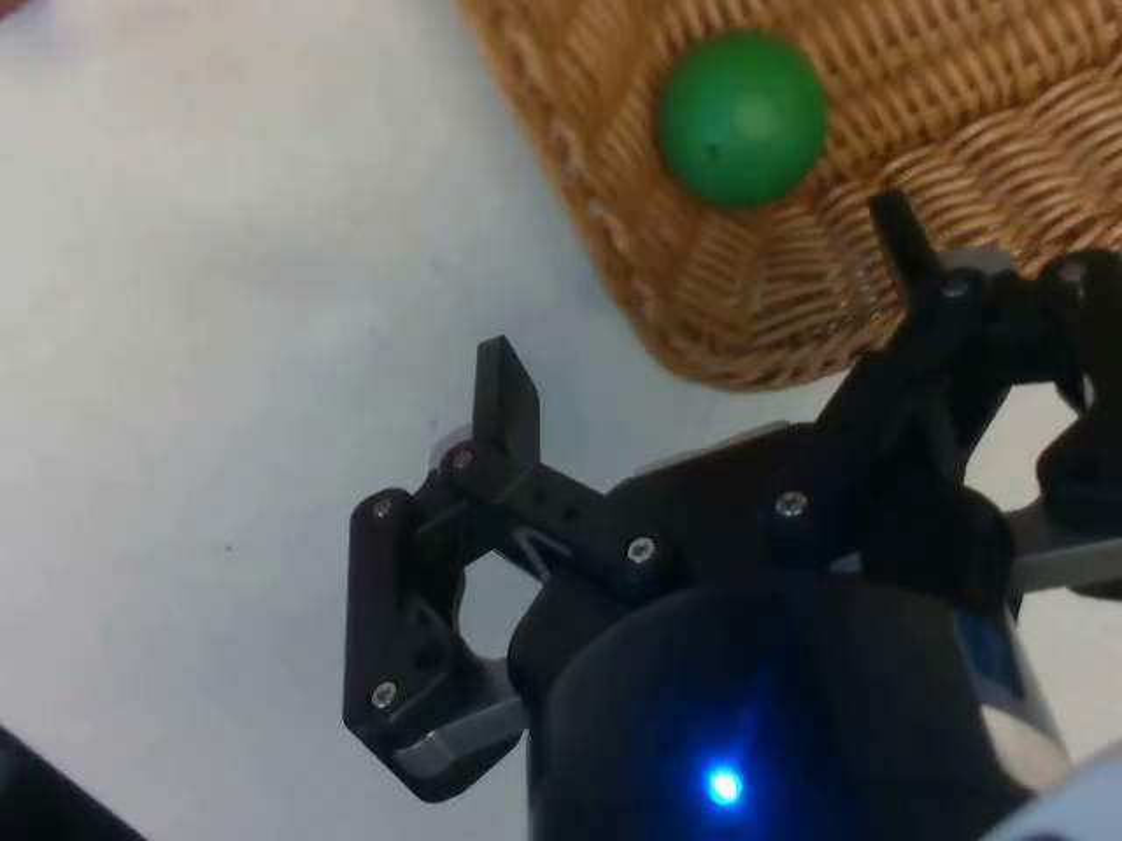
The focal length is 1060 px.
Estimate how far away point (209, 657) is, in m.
0.488
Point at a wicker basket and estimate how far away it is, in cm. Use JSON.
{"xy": [979, 106], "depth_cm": 29.8}
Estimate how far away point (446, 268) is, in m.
0.353
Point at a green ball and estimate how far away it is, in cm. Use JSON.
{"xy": [742, 109], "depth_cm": 27.5}
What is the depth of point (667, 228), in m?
0.292
